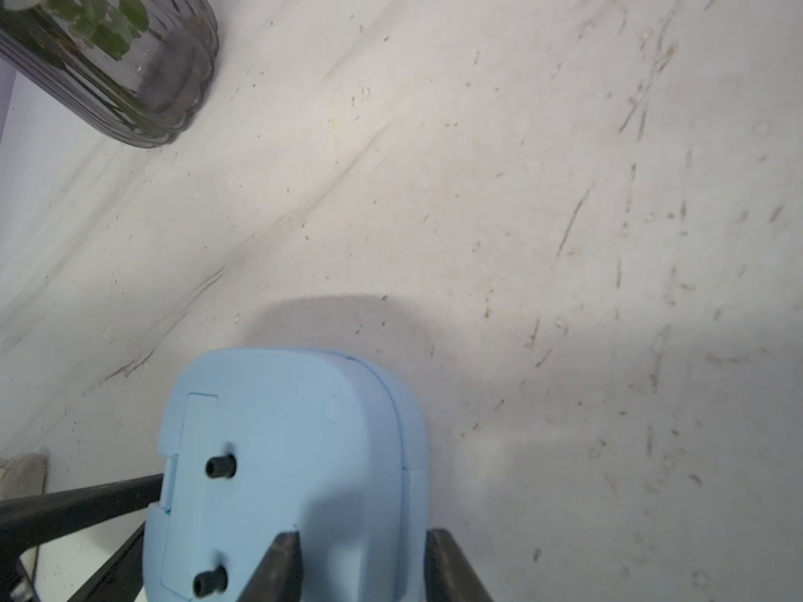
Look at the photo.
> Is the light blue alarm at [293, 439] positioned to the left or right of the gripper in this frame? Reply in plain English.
The light blue alarm at [293, 439] lies to the gripper's left.
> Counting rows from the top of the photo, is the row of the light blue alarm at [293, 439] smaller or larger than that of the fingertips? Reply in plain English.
The row number is smaller for the light blue alarm at [293, 439].
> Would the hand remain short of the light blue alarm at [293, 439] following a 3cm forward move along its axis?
Nope
